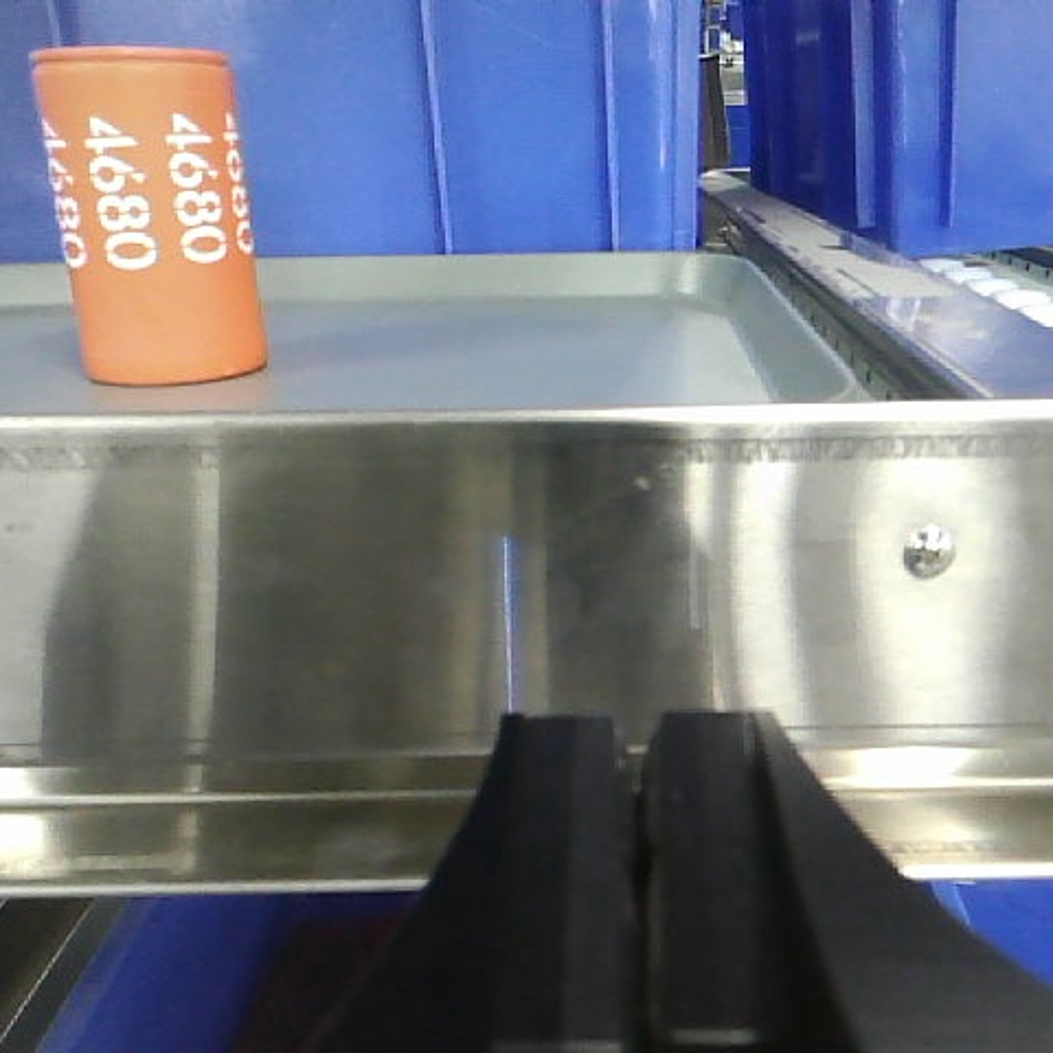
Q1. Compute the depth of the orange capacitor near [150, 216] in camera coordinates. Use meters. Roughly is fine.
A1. 0.27

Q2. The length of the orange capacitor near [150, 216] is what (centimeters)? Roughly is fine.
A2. 8

